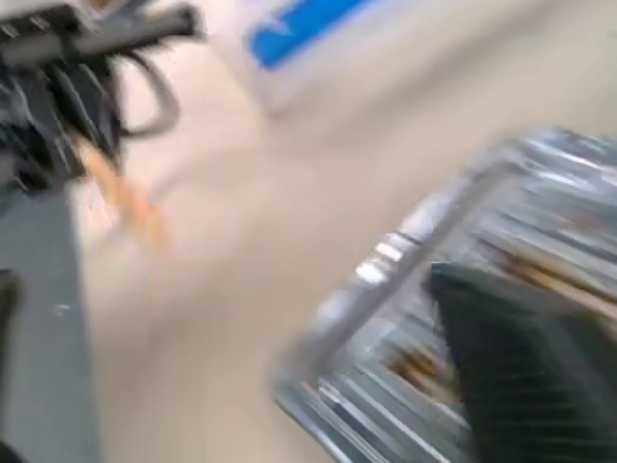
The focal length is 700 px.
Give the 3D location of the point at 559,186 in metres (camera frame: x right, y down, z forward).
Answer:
(0.084, -0.015, 0.252)

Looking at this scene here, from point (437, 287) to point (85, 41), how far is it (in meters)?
0.17

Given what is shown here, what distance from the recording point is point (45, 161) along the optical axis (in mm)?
230

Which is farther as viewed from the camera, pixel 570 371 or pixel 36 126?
pixel 36 126

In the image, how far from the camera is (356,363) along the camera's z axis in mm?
242

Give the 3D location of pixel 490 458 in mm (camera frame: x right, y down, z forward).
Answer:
(22, 28, 90)

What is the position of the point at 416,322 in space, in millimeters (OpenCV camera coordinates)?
(35, 30, 242)

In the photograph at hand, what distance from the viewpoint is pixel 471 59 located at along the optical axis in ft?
1.13

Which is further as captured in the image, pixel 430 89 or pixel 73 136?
pixel 430 89

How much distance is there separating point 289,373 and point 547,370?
0.18 metres

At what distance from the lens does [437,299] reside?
0.346 ft

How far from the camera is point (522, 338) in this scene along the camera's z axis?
8.1 centimetres

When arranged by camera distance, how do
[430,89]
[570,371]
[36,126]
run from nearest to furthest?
[570,371]
[36,126]
[430,89]

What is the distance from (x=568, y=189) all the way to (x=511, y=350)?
18.0cm

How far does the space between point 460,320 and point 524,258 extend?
0.496 feet

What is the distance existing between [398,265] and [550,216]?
2.06 inches

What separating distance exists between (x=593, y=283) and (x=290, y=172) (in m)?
0.17

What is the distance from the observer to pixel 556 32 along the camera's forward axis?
0.32 metres

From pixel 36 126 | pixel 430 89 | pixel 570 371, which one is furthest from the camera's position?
pixel 430 89

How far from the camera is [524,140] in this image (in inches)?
10.67

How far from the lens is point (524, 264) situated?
0.24 m

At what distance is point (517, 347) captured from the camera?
3.23 inches

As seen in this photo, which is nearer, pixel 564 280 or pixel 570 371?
pixel 570 371
